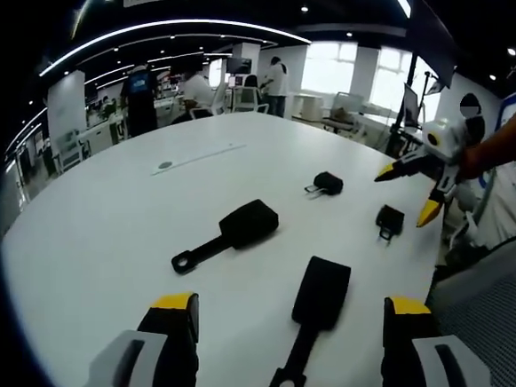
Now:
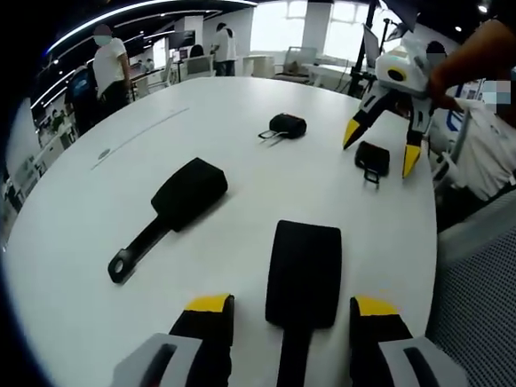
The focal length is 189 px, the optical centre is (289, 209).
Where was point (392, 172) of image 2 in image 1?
[404, 232]
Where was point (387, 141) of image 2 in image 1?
[406, 204]
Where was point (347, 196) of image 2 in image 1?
[363, 247]
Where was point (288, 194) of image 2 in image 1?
[320, 239]
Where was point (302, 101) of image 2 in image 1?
[343, 157]
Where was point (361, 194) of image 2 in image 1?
[374, 247]
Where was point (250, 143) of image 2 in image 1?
[297, 193]
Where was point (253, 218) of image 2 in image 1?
[293, 252]
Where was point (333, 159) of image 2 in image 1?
[359, 217]
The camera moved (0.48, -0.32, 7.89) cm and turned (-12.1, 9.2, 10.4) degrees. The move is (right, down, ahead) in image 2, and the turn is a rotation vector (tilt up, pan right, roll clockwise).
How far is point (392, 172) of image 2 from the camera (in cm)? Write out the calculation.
Match in image 1: (404, 232)
Lens distortion: too large to triangulate
Depth by eye ≈ 26.7 cm
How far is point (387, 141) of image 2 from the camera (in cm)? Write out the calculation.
Match in image 1: (406, 204)
Lens distortion: too large to triangulate
Depth by eye ≈ 34.8 cm
